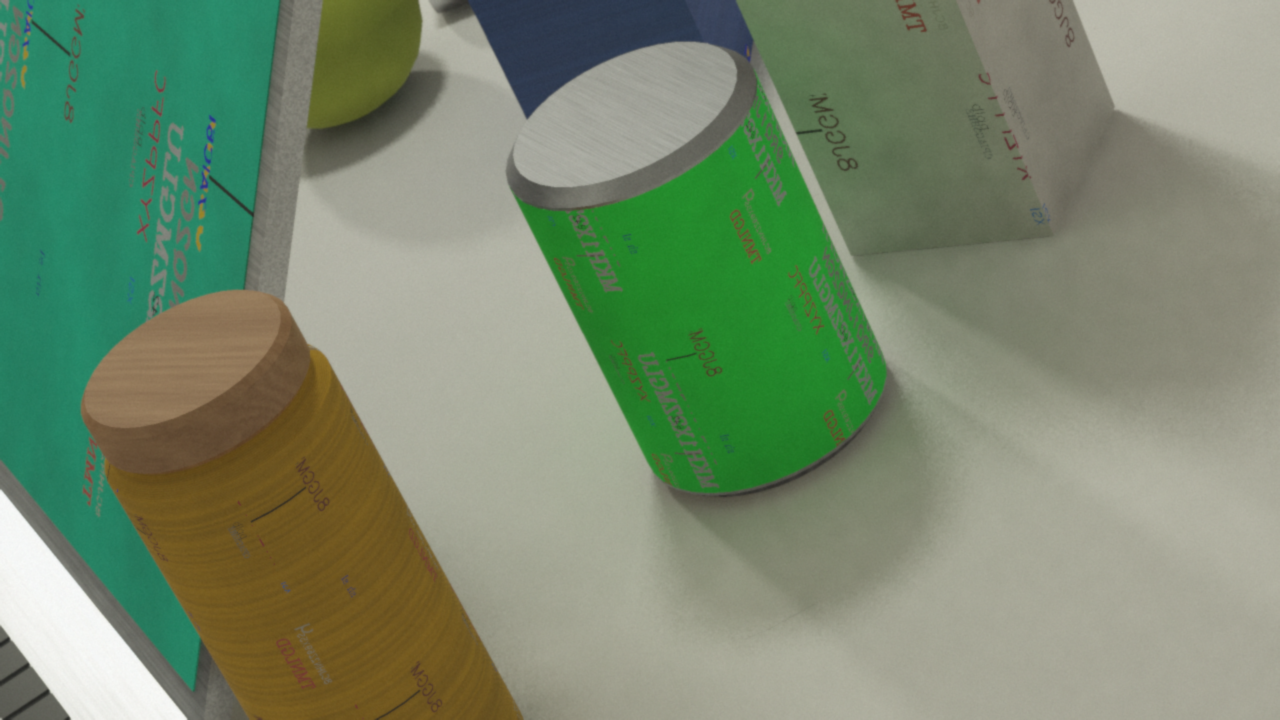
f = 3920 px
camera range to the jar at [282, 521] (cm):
96.3
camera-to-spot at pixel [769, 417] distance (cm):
107.8
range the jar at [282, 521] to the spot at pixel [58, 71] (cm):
27.2
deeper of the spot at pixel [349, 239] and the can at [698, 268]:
spot at pixel [349, 239]
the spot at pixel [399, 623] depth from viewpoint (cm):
99.0
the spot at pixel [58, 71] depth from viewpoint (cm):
118.7
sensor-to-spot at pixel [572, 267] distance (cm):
106.2
